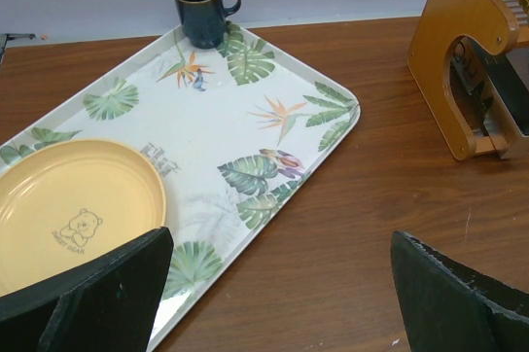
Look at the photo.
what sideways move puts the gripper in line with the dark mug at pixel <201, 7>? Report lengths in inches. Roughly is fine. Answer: My estimate is 5 in left.
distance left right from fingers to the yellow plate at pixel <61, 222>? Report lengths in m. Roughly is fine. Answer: Close to 0.25 m left.
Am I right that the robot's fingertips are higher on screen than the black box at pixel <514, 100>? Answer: No.
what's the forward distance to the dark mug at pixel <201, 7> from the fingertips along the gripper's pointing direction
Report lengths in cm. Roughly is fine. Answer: 41 cm from the fingertips.
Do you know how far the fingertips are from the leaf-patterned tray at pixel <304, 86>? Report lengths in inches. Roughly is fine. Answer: 16 in in a straight line.
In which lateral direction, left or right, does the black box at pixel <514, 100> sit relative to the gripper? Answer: Right!
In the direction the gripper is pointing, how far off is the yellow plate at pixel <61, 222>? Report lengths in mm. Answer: Close to 154 mm.
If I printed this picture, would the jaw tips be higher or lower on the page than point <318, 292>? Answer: In the picture, the jaw tips appear higher than point <318, 292>.
